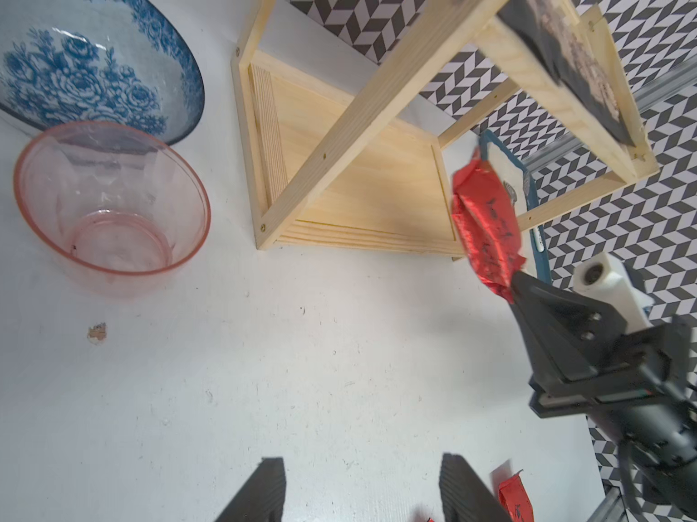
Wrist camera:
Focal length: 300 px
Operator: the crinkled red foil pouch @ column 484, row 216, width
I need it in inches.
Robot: 1.7 inches
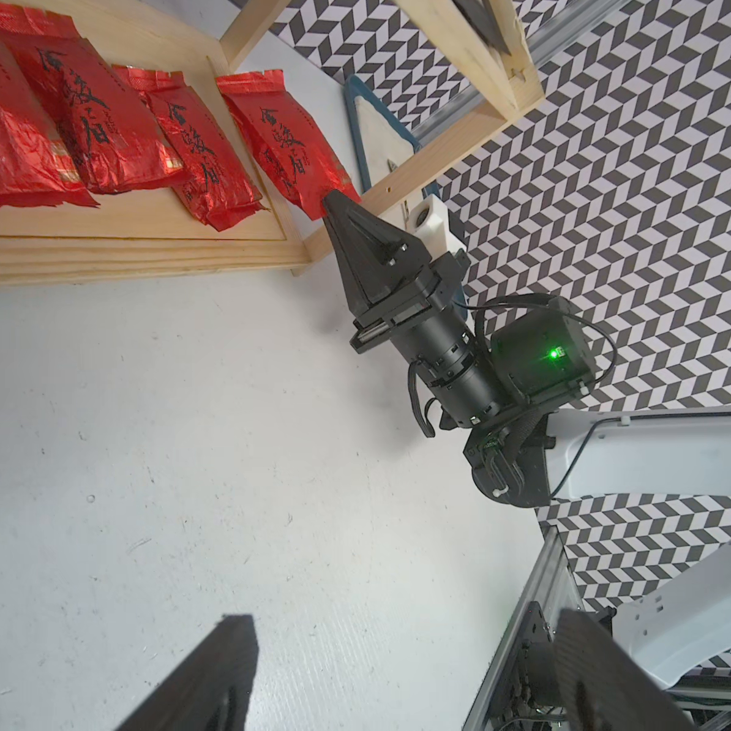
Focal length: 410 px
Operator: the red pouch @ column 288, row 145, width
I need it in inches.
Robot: 2.1 inches
